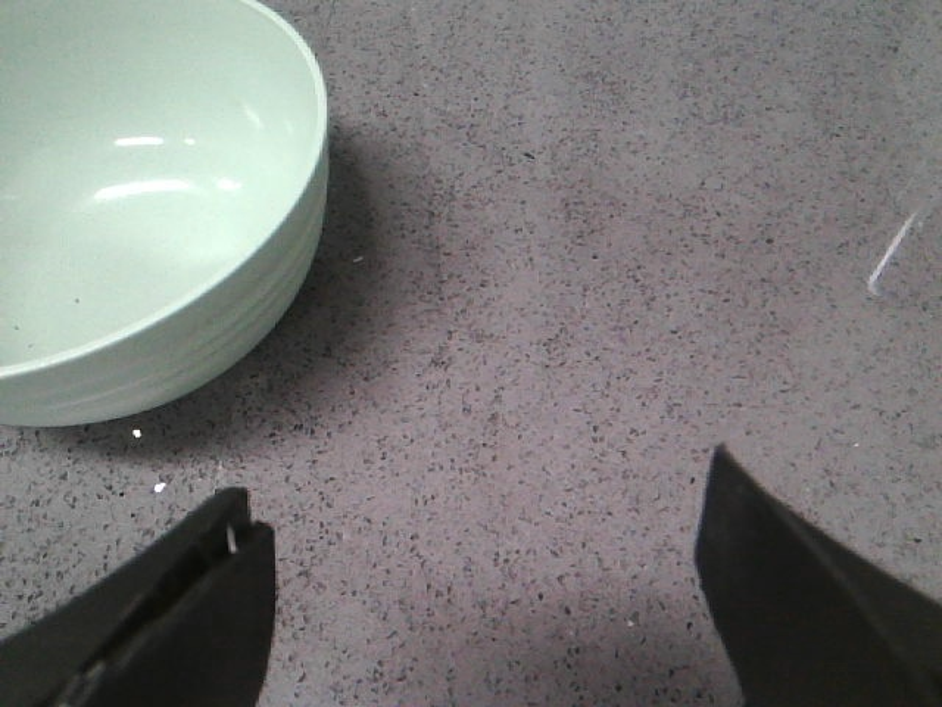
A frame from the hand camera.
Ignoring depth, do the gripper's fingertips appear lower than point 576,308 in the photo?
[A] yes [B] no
A
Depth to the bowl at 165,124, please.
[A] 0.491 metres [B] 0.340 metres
B
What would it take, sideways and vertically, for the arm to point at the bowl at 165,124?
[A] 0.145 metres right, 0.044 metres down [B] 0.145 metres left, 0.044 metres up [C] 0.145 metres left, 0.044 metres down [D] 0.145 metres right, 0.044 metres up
B
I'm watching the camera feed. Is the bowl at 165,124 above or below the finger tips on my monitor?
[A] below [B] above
B
